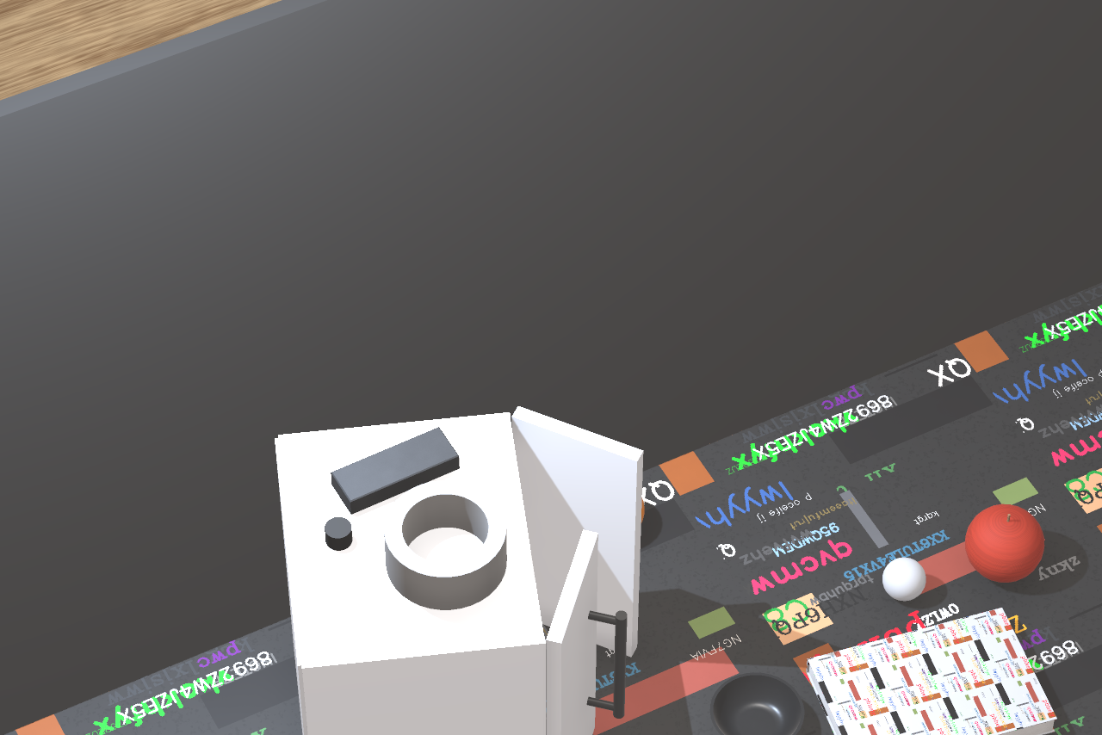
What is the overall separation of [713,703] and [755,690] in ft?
0.166

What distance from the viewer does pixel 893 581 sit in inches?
140.39

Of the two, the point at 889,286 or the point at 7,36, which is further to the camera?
the point at 7,36

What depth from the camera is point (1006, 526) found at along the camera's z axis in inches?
140.26

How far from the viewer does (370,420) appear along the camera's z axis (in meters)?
3.978

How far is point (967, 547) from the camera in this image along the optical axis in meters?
3.587

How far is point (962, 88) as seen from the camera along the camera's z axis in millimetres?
4071

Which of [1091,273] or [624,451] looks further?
[1091,273]

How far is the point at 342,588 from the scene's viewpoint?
3.219 m

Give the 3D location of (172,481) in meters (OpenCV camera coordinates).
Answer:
(-0.403, 0.122, 3.887)

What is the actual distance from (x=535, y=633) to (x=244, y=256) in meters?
0.673

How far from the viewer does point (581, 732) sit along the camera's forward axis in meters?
3.413

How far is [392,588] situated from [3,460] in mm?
668

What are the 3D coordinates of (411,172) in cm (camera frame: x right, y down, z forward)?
(-14.3, -19.9, 371.8)

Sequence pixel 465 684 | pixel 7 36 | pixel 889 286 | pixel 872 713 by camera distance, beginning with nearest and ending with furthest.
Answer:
1. pixel 465 684
2. pixel 872 713
3. pixel 889 286
4. pixel 7 36

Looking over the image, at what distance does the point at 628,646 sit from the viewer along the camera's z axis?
3.535m

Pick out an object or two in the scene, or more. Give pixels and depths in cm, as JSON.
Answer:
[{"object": "book", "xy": [934, 682], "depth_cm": 350.2}, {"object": "cap", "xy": [338, 534], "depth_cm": 323.4}]

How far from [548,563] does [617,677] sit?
17.6 cm
